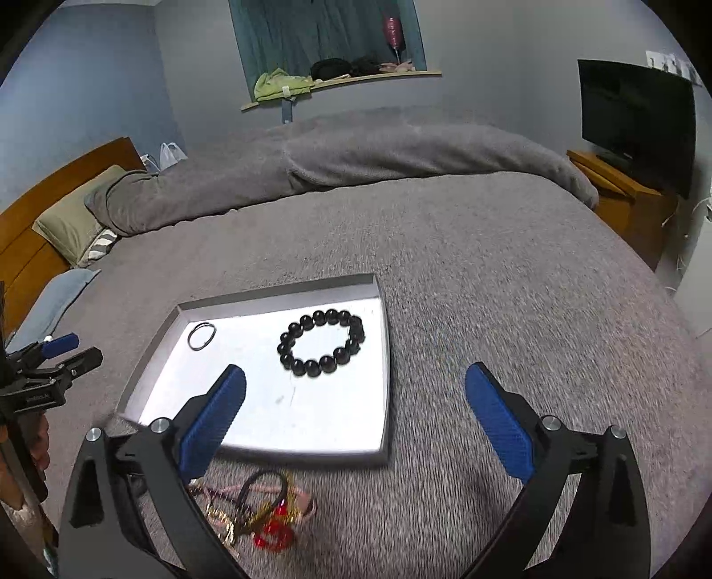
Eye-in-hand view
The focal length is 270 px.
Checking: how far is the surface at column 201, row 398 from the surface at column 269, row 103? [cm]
roughly 237.7 cm
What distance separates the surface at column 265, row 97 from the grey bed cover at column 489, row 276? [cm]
roughly 223.5 cm
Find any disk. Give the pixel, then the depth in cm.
disk not found
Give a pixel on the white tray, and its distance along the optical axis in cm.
column 386, row 356, 22.5 cm
